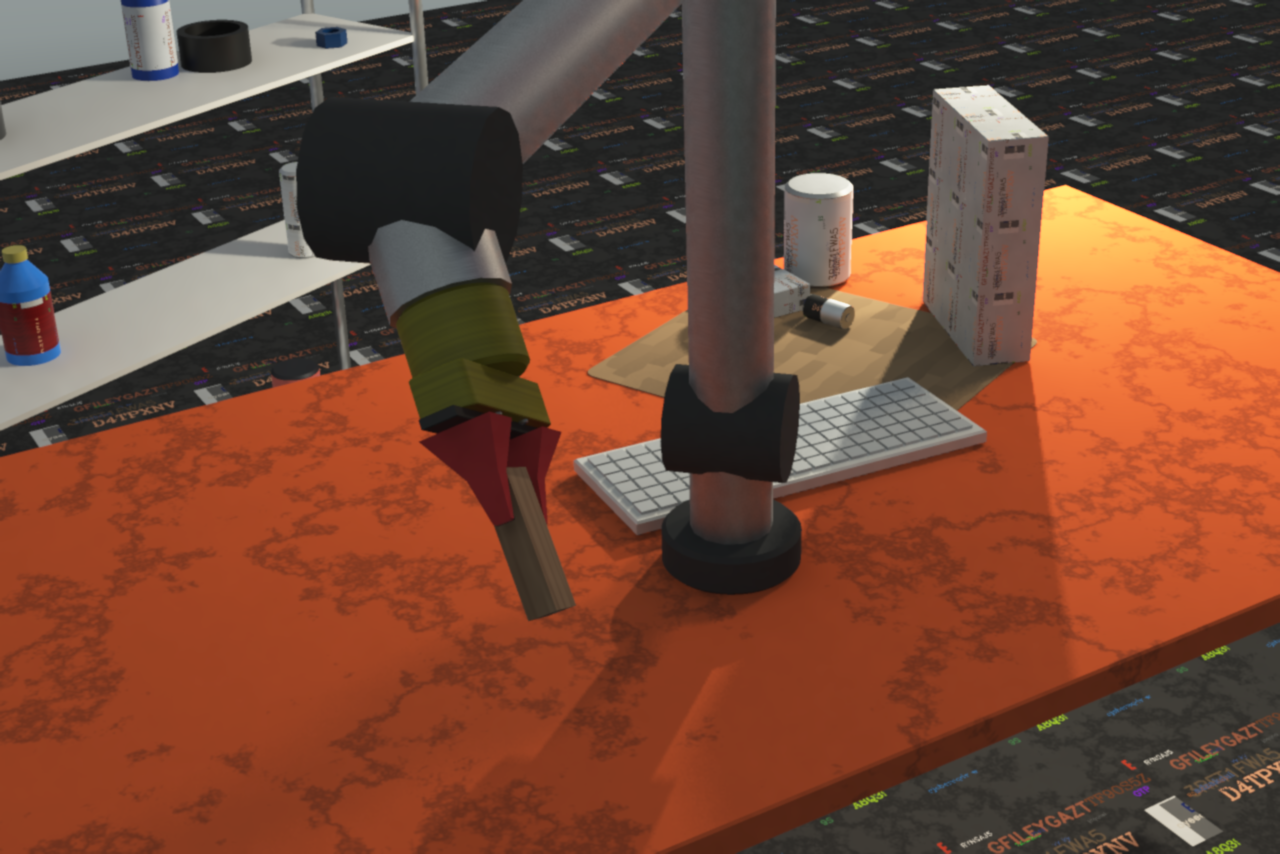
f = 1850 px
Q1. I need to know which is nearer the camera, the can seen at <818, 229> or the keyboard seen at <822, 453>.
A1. The keyboard.

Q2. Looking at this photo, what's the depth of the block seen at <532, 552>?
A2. Around 0.93 metres.

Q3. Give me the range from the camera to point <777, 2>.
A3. Around 6.42 metres.

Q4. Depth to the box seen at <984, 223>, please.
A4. Around 1.78 metres.

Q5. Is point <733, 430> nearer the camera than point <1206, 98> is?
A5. Yes.

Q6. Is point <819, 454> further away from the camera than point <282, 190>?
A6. No.

